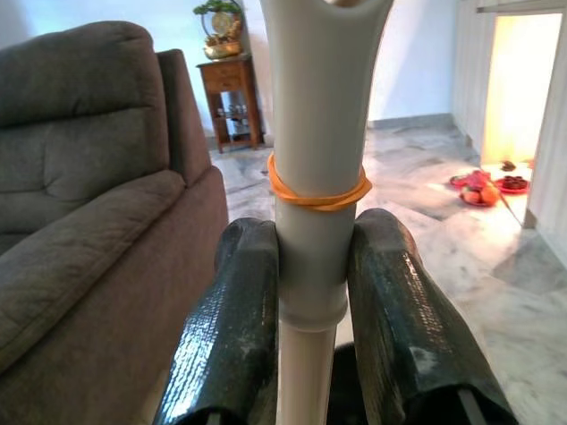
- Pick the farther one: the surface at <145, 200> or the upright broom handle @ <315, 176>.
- The surface at <145, 200>
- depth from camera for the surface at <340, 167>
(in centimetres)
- 8 cm
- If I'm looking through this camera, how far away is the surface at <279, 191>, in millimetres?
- 83 mm
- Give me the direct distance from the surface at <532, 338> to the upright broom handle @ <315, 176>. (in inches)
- 46 in
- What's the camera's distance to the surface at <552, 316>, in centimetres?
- 103 cm
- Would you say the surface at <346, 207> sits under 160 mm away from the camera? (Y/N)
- Y
